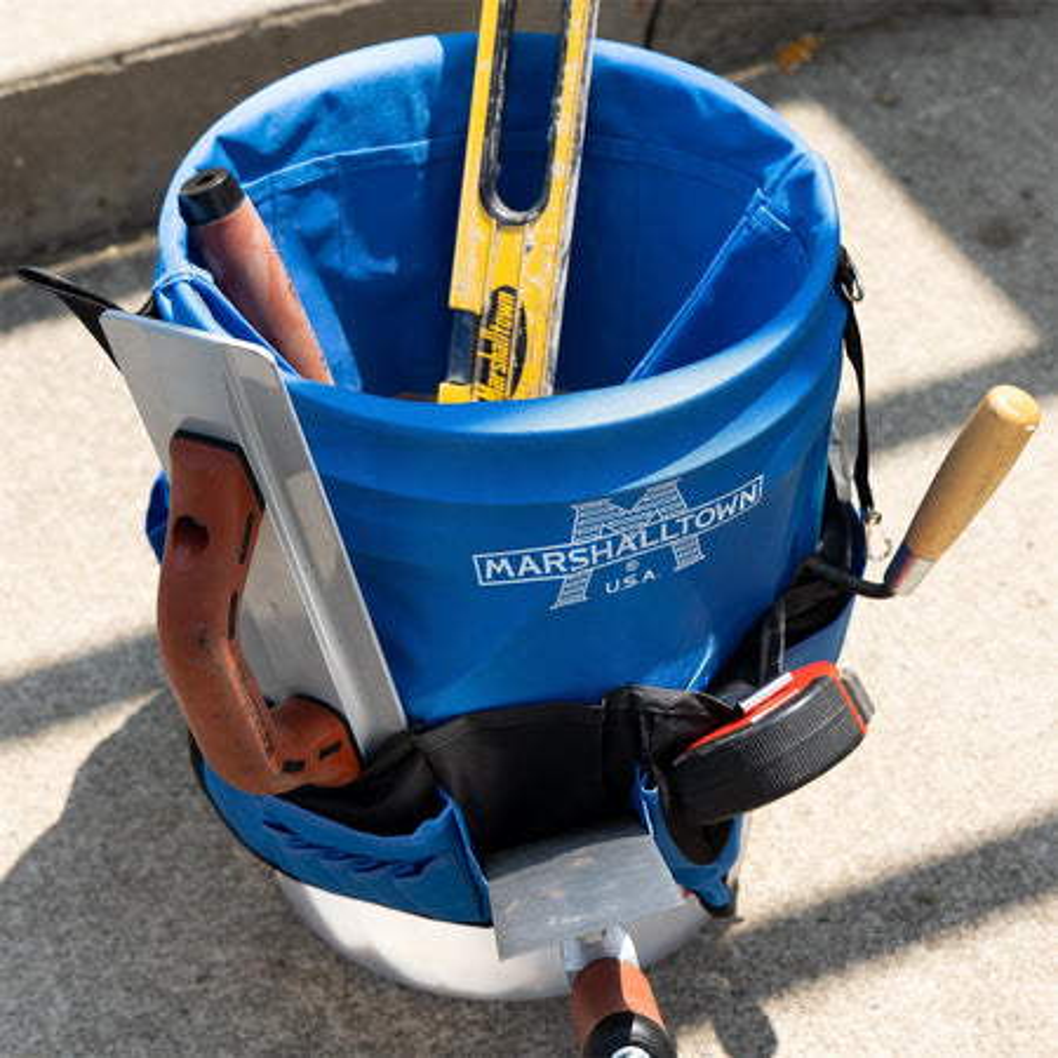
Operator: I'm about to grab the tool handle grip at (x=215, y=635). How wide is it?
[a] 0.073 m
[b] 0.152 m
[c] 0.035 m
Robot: c
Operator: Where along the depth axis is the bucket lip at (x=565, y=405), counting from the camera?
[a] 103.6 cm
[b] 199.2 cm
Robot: a
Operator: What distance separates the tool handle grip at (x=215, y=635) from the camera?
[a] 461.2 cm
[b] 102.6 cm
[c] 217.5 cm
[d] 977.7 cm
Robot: b
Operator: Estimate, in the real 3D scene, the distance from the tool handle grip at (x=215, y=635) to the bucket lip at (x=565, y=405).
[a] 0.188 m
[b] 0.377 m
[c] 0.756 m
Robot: a
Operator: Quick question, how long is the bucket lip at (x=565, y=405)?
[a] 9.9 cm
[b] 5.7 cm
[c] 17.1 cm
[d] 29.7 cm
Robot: d
